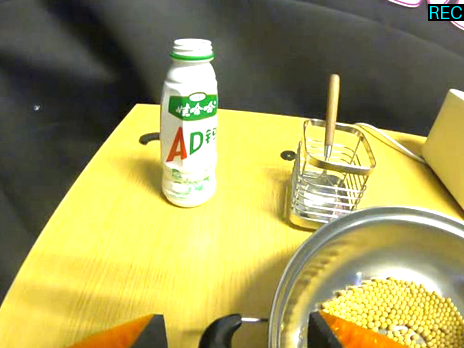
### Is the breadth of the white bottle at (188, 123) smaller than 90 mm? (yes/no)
yes

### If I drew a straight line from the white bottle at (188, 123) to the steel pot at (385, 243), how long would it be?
Approximately 227 mm.

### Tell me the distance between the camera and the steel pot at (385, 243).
The camera is 264 mm from the steel pot at (385, 243).

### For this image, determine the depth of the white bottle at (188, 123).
264 mm.

